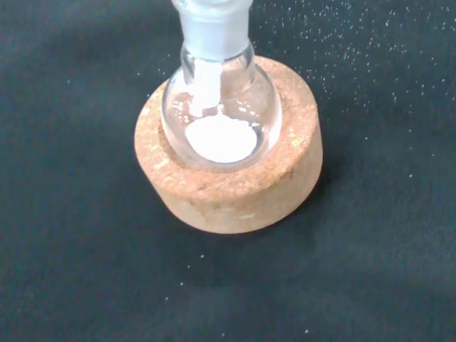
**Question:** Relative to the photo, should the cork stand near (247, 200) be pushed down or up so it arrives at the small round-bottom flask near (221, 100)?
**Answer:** Up

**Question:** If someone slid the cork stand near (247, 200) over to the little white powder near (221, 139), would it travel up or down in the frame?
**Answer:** Up

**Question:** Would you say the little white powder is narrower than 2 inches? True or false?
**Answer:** True

